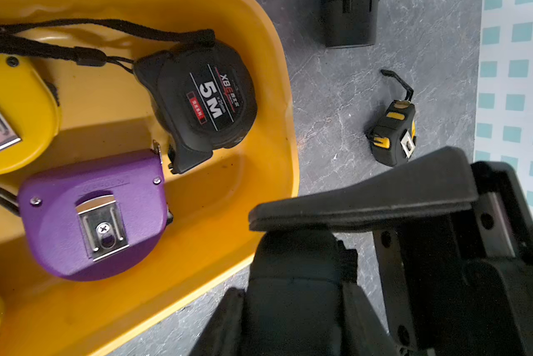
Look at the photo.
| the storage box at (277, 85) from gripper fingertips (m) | 0.127 |
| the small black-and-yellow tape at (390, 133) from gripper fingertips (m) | 0.266 |
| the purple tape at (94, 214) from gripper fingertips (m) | 0.128 |
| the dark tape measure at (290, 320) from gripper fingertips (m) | 0.024 |
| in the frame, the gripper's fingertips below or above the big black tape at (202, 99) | below |
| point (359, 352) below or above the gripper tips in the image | below |
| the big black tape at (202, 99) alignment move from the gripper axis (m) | 0.053 to the left; 0.034 up |
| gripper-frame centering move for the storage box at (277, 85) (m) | 0.007 to the left; 0.039 up |
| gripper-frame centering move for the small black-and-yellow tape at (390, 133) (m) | 0.119 to the right; 0.045 down |
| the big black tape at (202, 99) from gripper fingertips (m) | 0.125 |
